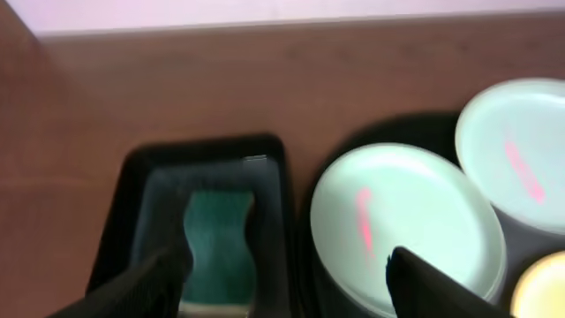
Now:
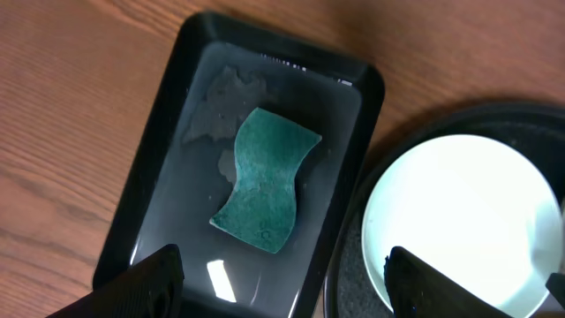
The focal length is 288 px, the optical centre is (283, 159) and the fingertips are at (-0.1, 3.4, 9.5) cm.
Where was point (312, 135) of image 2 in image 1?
[244, 195]
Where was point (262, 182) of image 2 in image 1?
[214, 247]
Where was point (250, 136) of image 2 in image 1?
[194, 215]
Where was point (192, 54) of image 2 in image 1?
[138, 183]
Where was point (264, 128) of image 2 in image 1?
[203, 205]
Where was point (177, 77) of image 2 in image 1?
[127, 199]
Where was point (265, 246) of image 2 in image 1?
[237, 301]
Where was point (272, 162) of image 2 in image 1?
[217, 227]
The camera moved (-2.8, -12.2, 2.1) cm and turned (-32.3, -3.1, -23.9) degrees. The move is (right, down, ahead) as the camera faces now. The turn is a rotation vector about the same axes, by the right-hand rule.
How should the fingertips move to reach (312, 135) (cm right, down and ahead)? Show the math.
In image 1: (244, 195)
Lens distortion: small
With the camera's turn undone = (244, 195) rotated by (32.3, 3.1, 23.9) degrees = (281, 11)
Shift in y = 11 − 135 = -124 px
Pixels from centre = 11 − 159 = -148 px
Depth = (focal length × move down − pixels from centre × move ahead) / shift = (288 × (-12.2) − (-148) × 2.1) / (-124) = (-3513.6 − (-310.8)) / (-124) = -3202.8 / (-124) = 25.8 cm
Right of the camera = (x − centre x) × depth / focal length = (312 − 283) × 25.8 / 288 = 2.6 cm
Down from the camera = (y − centre y) × depth / focal length = (135 − 159) × 25.8 / 288 = -2.2 cm
From the fingertips = (right, down, depth) − fingertips = (2.6, -2.2, 25.8) − (-0.1, 3.4, 9.5) = (2.7, -5.6, 16.3) cm
Is that point where the fingertips would close? no
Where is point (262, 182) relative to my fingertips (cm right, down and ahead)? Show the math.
In image 1: (214, 247)
Lens distortion: small
With the camera's turn undone = (214, 247) rotated by (32.3, 3.1, 23.9) degrees = (234, 52)
Shift in y = 52 − 182 = -130 px
Pixels from centre = 52 − 159 = -107 px
Depth = (focal length × move down − pixels from centre × move ahead) / shift = (288 × (-12.2) − (-107) × 2.1) / (-130) = (-3513.6 − (-224.7)) / (-130) = -3288.9 / (-130) = 25.3 cm
Right of the camera = (x − centre x) × depth / focal length = (262 − 283) × 25.3 / 288 = -1.8 cm
Down from the camera = (y − centre y) × depth / focal length = (182 − 159) × 25.3 / 288 = 2.0 cm
From the fingertips = (right, down, depth) − fingertips = (-1.8, 2.0, 25.3) − (-0.1, 3.4, 9.5) = (-1.7, -1.4, 15.8) cm
Is that point where the fingertips would close? no
